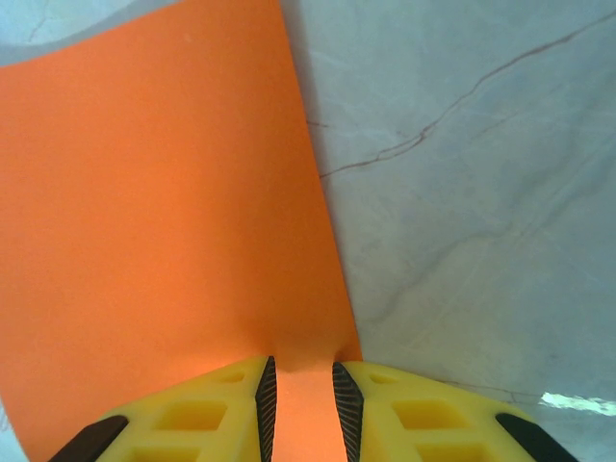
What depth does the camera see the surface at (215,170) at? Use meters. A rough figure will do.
0.08 meters

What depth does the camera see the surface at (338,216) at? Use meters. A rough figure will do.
0.07 meters

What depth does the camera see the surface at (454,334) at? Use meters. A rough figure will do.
0.07 meters

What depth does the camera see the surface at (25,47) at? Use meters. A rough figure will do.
0.09 meters

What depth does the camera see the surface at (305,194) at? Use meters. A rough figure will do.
0.07 meters

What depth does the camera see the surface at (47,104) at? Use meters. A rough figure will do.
0.08 meters

